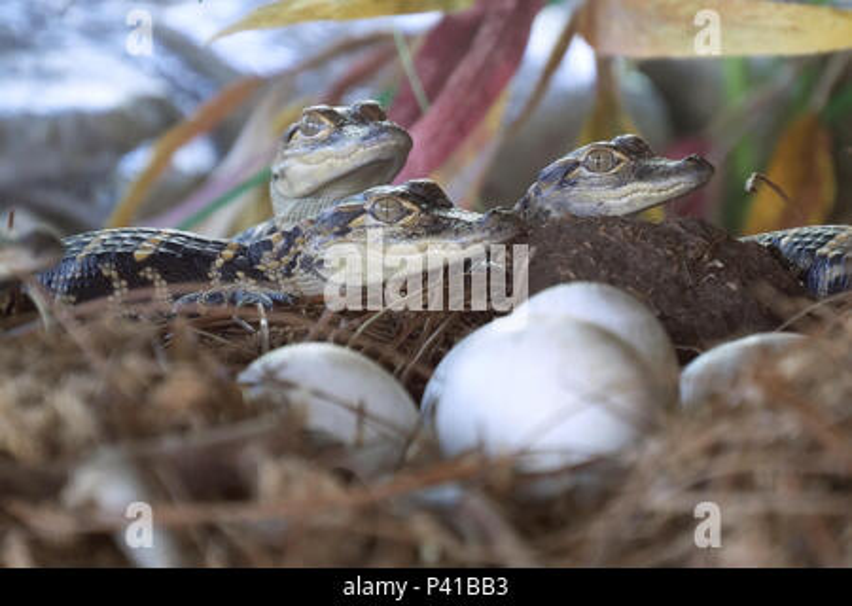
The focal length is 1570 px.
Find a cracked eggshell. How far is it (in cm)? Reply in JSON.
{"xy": [542, 392], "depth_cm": 27.3}
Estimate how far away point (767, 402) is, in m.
0.27
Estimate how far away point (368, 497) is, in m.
0.25
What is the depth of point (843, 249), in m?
0.39
